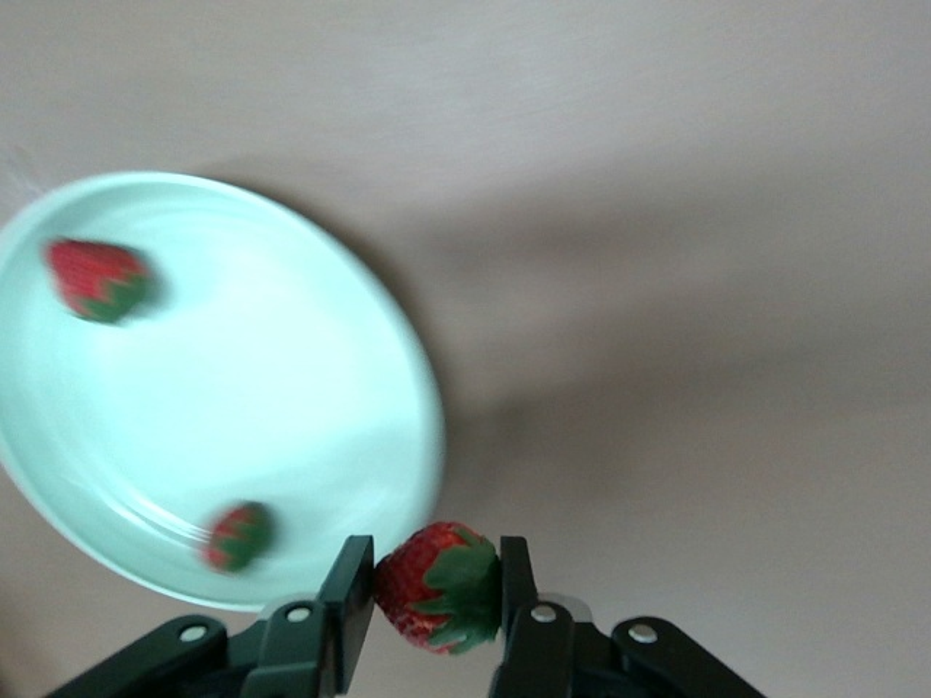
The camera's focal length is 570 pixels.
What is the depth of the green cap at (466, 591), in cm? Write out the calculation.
Physical size ≈ 2.9 cm
Opposite edges: (442, 647), (489, 541)
Size in pixels = √((489 - 442)² + (647 - 541)²) = 116 px
Distance = focal length × physical size / size in pixels = 570 × 2.9 / 116 = 14.2 cm
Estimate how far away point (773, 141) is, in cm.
19.9
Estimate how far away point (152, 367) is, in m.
0.25
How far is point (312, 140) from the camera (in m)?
0.22
